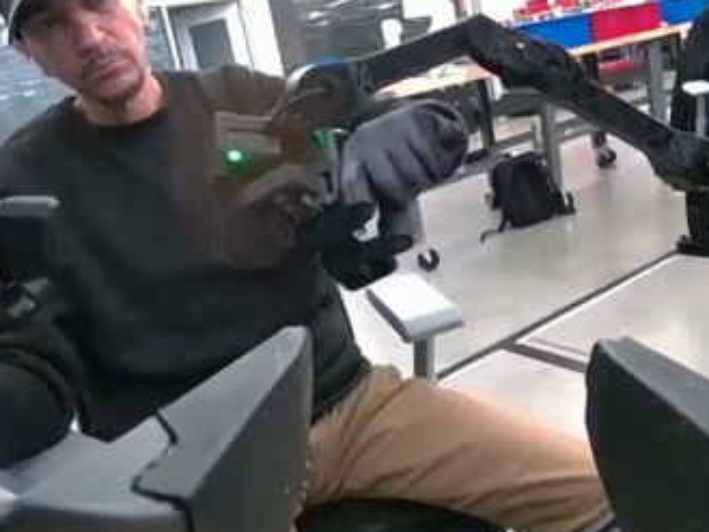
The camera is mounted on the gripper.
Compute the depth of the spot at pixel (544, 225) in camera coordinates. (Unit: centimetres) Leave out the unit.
423.5
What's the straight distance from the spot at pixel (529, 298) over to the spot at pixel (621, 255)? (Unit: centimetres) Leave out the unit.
65.9
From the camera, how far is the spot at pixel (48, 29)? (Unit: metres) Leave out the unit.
0.736
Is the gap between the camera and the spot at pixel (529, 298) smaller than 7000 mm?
Yes.
